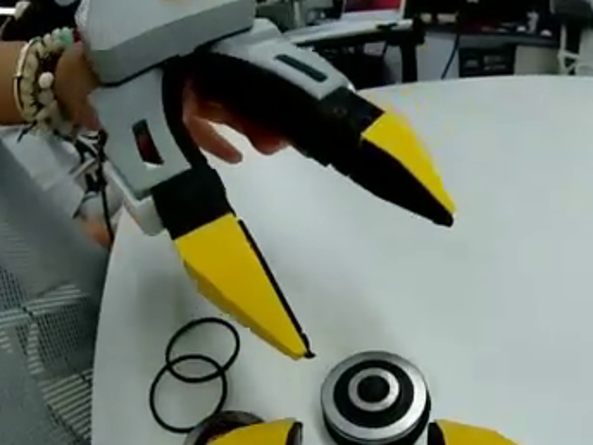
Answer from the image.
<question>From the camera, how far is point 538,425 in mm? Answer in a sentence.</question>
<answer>The camera is 110 mm from point 538,425.</answer>
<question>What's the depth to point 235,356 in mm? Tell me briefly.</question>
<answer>About 176 mm from the camera.</answer>
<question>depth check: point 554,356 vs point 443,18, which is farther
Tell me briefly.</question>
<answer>Point 443,18, I'd say.</answer>
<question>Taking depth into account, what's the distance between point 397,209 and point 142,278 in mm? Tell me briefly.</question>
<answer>About 194 mm.</answer>
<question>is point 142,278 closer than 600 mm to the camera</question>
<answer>Yes</answer>
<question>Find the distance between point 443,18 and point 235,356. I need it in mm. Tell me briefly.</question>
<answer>roughly 2804 mm</answer>
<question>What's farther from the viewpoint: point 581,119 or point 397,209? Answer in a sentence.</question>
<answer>The more distant is point 581,119.</answer>
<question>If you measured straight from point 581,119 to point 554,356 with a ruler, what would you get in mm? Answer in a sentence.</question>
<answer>That's roughly 452 mm.</answer>
